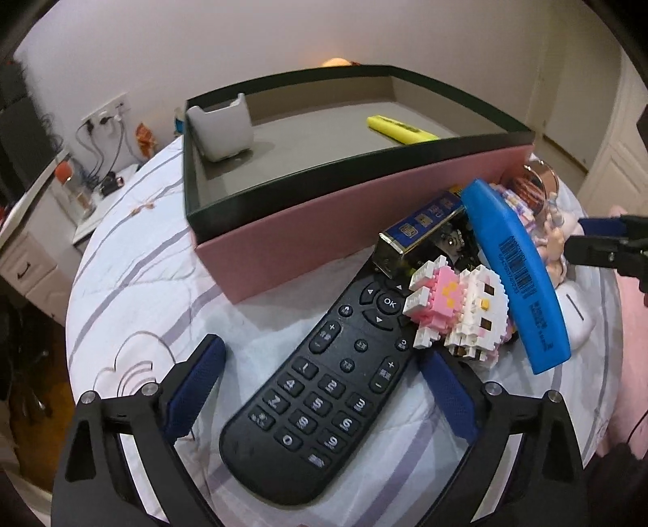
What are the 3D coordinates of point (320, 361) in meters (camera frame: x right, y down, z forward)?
(0.001, 0.037, 0.092)

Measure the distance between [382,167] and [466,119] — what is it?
0.21m

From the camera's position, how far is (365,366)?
0.09 metres

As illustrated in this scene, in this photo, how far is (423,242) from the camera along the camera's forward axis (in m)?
0.11

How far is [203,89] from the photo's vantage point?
0.78m

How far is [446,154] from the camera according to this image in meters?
0.11

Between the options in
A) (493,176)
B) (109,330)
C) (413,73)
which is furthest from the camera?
(413,73)

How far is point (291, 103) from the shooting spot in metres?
0.26

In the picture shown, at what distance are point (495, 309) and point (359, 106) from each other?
0.30 meters

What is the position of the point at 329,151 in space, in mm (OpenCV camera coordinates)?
(10, -100, 201)

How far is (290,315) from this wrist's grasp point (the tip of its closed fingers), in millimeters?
22

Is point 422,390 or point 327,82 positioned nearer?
point 422,390

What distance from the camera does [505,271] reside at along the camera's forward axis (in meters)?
0.09

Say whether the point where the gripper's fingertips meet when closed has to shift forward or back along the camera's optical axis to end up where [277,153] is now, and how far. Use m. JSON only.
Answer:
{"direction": "forward", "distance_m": 0.074}

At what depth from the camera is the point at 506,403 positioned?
0.05 m

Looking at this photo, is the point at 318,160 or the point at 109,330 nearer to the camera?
the point at 109,330

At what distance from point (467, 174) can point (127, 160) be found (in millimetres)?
1266

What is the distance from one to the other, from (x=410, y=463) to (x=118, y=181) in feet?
3.75

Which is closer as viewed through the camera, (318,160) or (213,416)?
(213,416)

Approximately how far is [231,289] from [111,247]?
0.445 feet

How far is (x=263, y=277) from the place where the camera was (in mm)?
118

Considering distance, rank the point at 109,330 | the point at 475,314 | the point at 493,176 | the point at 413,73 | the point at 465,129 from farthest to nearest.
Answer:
the point at 413,73, the point at 465,129, the point at 493,176, the point at 109,330, the point at 475,314

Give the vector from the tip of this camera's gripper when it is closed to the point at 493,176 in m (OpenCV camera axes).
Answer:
(0.136, -0.105, 0.019)

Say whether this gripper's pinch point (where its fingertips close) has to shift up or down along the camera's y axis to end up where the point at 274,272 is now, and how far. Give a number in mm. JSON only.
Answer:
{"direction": "up", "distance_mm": 32}

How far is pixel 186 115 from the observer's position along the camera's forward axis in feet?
0.53

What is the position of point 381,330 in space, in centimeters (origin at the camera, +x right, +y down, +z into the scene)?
(2.6, 2.7, 9.9)

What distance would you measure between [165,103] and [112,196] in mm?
444
